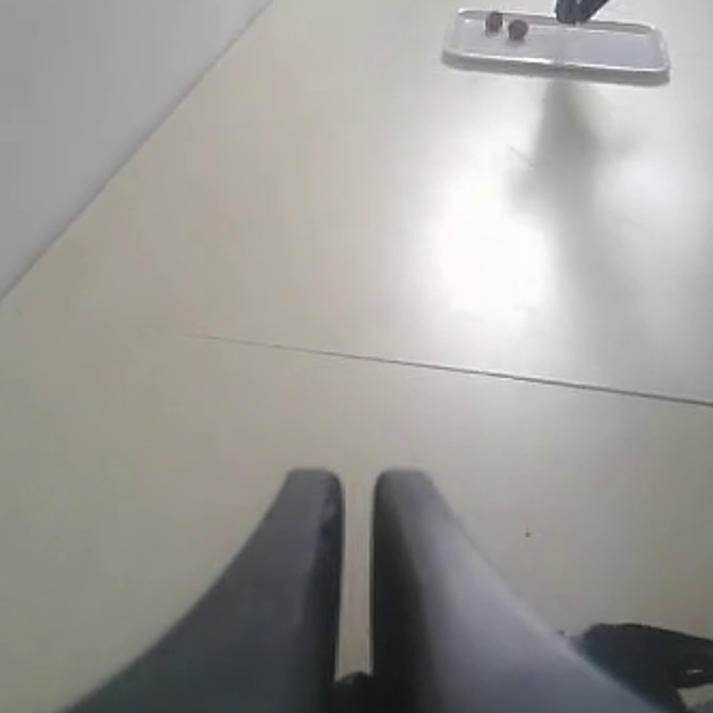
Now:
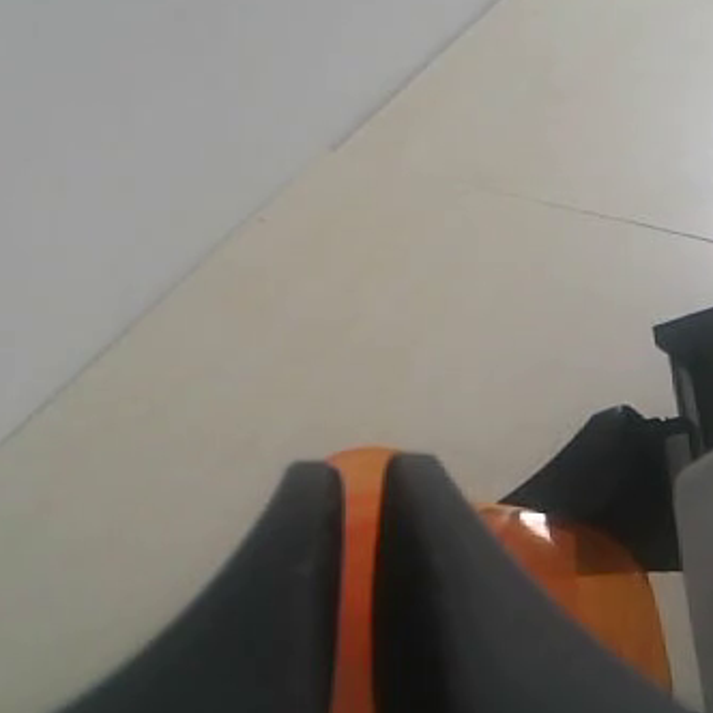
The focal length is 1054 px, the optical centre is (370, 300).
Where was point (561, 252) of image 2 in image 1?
[251, 390]
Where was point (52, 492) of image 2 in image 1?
out of view
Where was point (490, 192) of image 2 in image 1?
[171, 332]
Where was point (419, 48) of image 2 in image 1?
[79, 182]
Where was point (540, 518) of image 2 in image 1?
out of view
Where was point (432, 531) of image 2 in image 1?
on the gripper
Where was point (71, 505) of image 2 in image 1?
out of view
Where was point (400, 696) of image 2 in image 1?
on the gripper
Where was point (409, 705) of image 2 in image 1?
on the gripper
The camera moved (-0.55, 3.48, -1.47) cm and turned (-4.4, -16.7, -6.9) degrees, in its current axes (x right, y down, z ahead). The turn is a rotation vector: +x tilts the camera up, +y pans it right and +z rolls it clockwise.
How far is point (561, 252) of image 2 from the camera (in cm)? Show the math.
Match in image 1: (251, 390)
Lens distortion: small
Corrected for the turn = (251, 390) rotated by (4.4, 16.7, 6.9) degrees = (555, 313)
Shift in y = 313 - 252 = 61 px
Pixels from centre = 313 - 300 = 13 px
Depth = (focal length · move down - pixels from centre · move ahead) / shift = (1054 · 3.48 - 13 · (-1.47)) / 61 = (3667.92 - (-19.11)) / 61 = 3687.03 / 61 = 60.4 cm
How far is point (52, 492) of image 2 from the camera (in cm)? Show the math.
Match in image 1: out of view, so can't triangulate
Depth ≈ 48.9 cm
